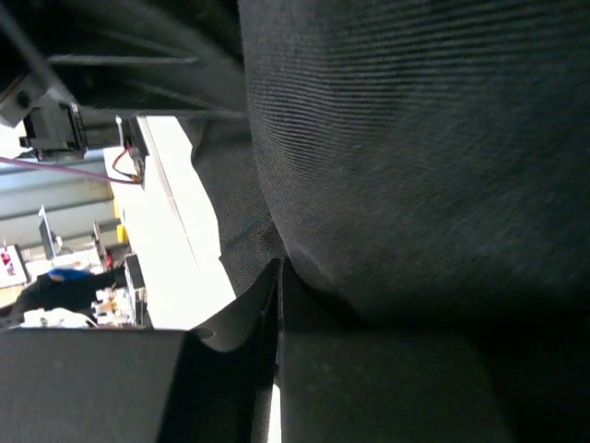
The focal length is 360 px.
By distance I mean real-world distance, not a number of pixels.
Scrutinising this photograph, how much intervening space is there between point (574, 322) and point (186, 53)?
0.407 feet

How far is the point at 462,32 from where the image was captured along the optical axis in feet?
0.212

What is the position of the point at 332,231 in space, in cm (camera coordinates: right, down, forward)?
(1.0, 0.1, 10.2)

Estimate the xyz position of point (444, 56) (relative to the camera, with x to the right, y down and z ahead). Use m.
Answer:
(0.028, -0.032, 0.068)

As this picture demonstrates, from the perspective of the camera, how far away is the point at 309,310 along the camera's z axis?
9.2 centimetres

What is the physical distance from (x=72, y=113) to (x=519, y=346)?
568 millimetres

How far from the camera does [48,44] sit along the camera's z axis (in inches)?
4.47

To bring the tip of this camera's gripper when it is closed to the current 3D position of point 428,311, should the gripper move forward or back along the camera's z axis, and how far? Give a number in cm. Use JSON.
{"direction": "back", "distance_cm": 5.9}

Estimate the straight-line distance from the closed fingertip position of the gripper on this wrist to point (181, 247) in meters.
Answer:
0.324

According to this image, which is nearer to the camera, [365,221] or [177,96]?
[365,221]

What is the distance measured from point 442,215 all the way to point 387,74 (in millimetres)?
33

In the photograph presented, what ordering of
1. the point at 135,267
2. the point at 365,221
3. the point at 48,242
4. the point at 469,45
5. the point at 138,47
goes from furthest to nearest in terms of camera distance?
the point at 48,242 > the point at 135,267 > the point at 138,47 > the point at 365,221 > the point at 469,45

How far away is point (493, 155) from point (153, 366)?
0.226 feet

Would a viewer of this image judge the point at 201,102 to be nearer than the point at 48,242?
Yes

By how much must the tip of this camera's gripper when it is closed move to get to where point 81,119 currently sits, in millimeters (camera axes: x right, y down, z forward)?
(-286, -164, 340)

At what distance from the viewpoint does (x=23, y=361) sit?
0.104 ft

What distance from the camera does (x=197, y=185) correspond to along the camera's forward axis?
1.082 feet

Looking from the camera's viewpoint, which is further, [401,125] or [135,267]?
[135,267]

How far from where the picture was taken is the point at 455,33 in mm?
65

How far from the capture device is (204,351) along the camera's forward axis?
40mm

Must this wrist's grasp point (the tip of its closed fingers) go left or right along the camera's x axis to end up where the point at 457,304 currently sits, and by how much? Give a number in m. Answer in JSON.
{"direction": "right", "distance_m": 0.045}

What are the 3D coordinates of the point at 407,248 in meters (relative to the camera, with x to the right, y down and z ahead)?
(0.028, 0.005, 0.089)

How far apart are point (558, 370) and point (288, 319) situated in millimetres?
57

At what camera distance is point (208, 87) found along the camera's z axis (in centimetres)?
12.6

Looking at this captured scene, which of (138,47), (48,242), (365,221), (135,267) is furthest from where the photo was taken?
(48,242)

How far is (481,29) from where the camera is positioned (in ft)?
0.206
